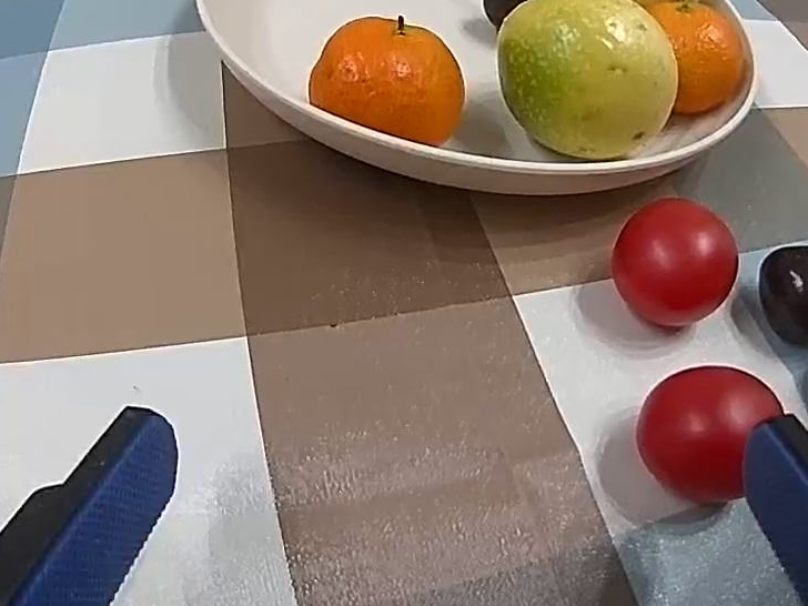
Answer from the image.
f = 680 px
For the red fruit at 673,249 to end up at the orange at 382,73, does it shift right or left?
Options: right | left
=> left
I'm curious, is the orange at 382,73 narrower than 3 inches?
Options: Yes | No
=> Yes
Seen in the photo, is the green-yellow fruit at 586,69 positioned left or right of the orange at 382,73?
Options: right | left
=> right
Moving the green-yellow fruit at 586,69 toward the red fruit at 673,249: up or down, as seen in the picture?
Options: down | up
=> down
